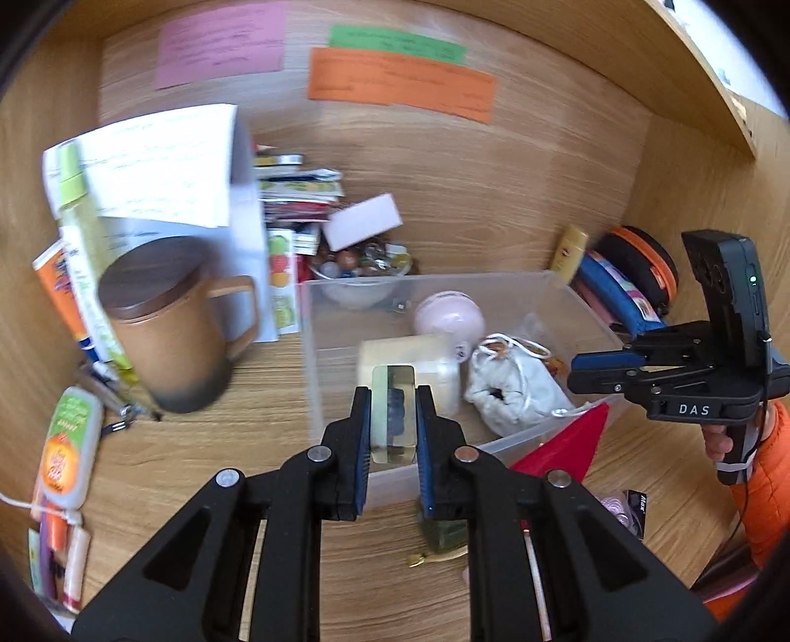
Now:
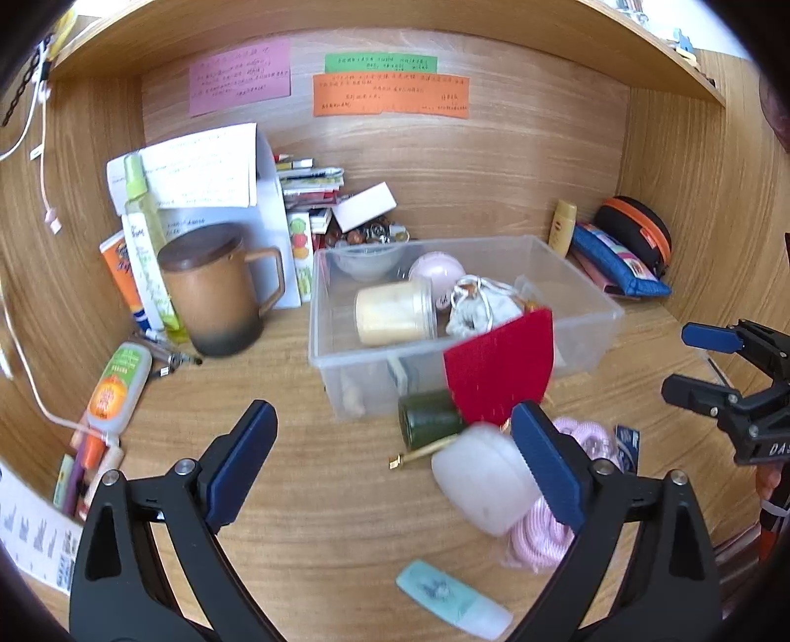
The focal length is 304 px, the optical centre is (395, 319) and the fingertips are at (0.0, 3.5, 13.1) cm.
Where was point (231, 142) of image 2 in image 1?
[199, 130]
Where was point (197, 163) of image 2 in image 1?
[149, 158]
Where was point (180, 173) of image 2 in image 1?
[127, 170]
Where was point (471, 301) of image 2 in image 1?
[499, 365]
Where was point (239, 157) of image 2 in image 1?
[208, 152]
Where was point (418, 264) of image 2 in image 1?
[430, 305]
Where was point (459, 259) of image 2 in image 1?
[476, 300]
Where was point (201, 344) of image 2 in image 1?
[159, 399]
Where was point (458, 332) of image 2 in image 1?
[481, 400]
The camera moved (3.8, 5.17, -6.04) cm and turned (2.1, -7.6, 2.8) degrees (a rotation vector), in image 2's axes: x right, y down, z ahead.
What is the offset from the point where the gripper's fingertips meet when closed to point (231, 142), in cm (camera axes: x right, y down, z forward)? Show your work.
Same point in image 1: (199, 130)
Lens distortion: too large to triangulate
Estimated depth ≈ 18.7 cm
Right of the camera ≈ -13.1 cm
Down from the camera ≈ -14.1 cm
Offset = (right, down, depth) − fingertips = (-13.1, -14.1, 18.7) − (0.0, 3.5, 13.1) = (-13.1, -17.6, 5.6) cm
Between the fingers? no
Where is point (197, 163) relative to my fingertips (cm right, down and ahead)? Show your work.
Same point in image 1: (149, 158)
Lens distortion: too large to triangulate
Estimated depth ≈ 19.6 cm
Right of the camera ≈ -17.1 cm
Down from the camera ≈ -13.5 cm
Offset = (right, down, depth) − fingertips = (-17.1, -13.5, 19.6) − (0.0, 3.5, 13.1) = (-17.1, -17.0, 6.5) cm
Between the fingers? no
